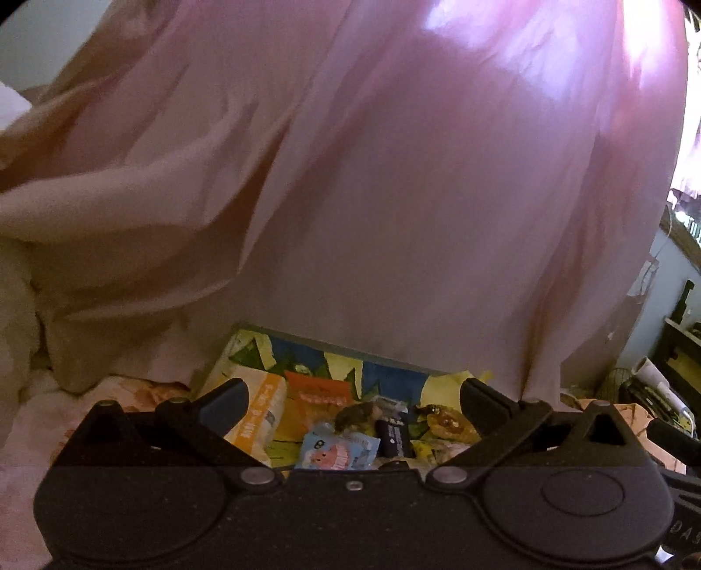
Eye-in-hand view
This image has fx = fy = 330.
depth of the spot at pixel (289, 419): 11.6 in
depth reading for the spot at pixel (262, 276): 16.7 in
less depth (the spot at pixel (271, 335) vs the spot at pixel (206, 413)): the spot at pixel (206, 413)
